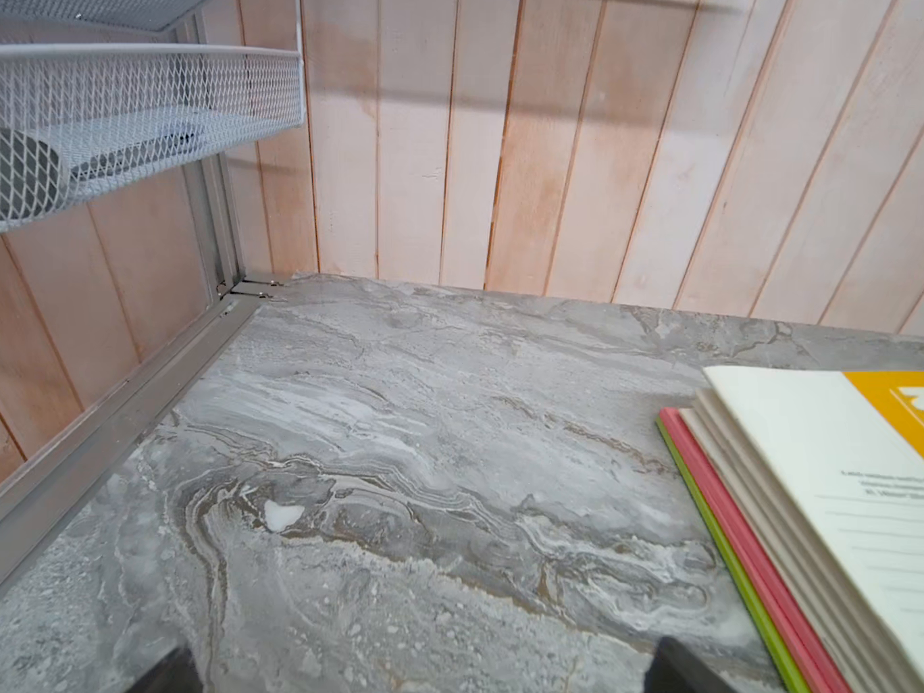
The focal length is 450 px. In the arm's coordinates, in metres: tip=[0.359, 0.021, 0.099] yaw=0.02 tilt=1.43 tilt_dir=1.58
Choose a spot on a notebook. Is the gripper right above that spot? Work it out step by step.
Notebook: at (910, 571)
Spot straight below the gripper: below the image
Offset right in the image ≈ 0.196 m
Offset up in the image ≈ 0.061 m
Image right, in the arm's axes = (cos(yaw), sin(yaw)) = (cos(0.02), sin(0.02)) = (1.000, 0.020)
Image up, in the arm's axes = (-sin(yaw), cos(yaw)) = (-0.020, 1.000)
Move = offset right * image right + offset up * image up = 0.196 * (1.000, 0.020) + 0.061 * (-0.020, 1.000) = (0.195, 0.065) m
Target = tip + move = (0.359, 0.021) + (0.195, 0.065) = (0.554, 0.086) m
Length of the move = sqrt(0.195^2 + 0.065^2) = 0.206 m
Lined up (within 0.02 m)? 0.206 >= 0.02, so no
